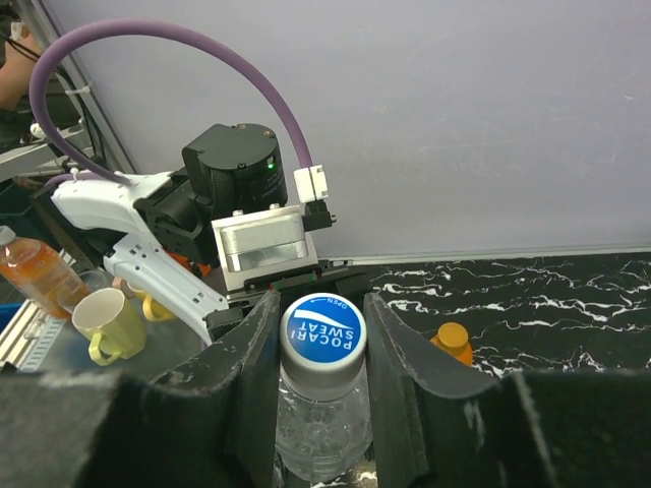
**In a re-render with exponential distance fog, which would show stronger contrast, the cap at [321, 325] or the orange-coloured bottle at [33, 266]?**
the cap

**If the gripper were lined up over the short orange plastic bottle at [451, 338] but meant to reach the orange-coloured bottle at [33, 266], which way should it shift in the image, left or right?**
left

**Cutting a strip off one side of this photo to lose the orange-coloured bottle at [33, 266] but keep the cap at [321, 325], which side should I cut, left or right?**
left

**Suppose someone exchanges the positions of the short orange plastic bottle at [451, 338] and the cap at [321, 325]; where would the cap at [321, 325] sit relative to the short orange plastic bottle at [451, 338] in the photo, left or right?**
right

